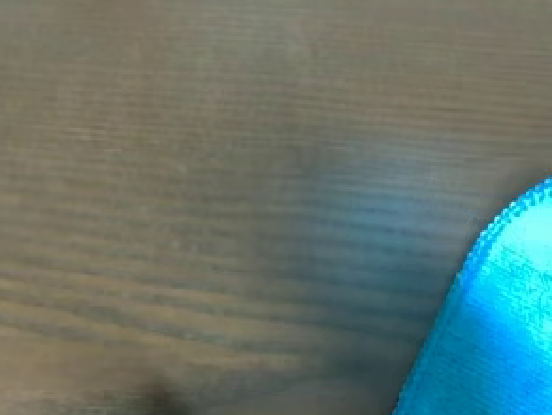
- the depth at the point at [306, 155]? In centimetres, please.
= 22.1
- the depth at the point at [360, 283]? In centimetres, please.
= 19.6
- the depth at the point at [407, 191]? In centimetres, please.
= 21.5
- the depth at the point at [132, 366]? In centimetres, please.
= 17.8
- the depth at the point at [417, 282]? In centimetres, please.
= 19.6
